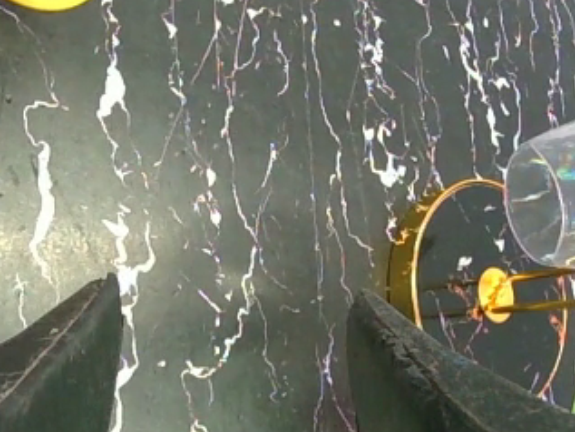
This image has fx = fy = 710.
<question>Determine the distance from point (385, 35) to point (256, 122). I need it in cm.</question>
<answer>13.2</answer>
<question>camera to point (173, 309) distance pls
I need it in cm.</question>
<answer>35.5</answer>
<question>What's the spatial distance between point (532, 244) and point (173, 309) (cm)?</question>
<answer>17.1</answer>
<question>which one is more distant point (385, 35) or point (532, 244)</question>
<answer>point (385, 35)</answer>
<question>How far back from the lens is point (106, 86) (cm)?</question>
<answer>35.2</answer>
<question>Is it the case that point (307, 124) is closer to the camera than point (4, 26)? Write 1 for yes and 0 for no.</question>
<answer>0</answer>
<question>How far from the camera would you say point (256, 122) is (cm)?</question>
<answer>40.6</answer>
